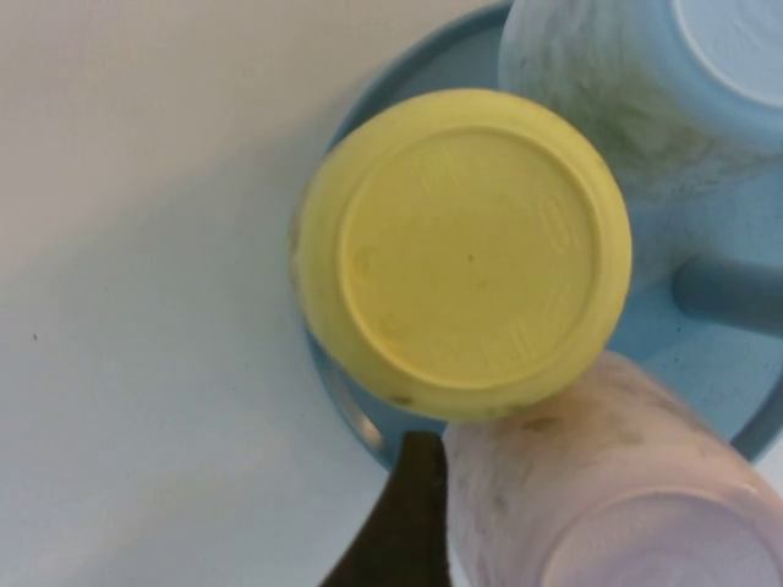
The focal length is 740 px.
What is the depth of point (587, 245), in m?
0.130
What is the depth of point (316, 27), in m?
0.274
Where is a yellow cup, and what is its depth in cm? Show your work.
Location: (460, 235)
Edges: (347, 371), (581, 137)
Apparent size = sqrt((581 - 347)^2 + (371 - 137)^2) = 331 px
Real size ≈ 5.9 cm
Distance from the camera = focal length * real size / apparent size = 740 * 5.9 / 331 = 13.2 cm
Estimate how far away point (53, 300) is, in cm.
28.7
